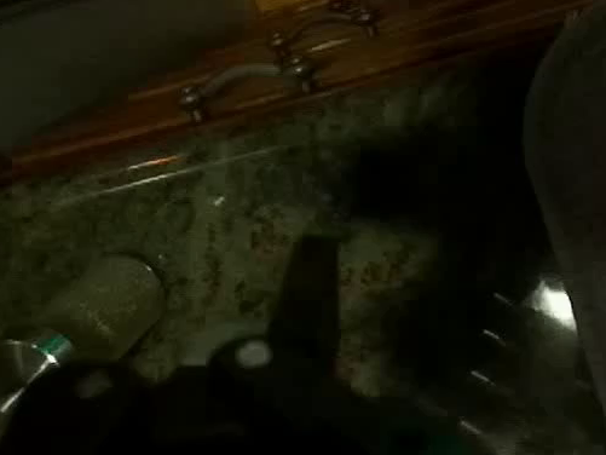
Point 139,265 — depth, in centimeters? About 46 centimeters from the camera.
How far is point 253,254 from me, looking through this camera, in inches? I'd estimate 17 inches.
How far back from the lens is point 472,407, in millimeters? Depth: 439 millimeters.
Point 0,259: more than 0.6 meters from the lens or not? No.
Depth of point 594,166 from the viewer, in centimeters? About 36 centimeters.
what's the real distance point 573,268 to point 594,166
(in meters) approx 0.05 meters
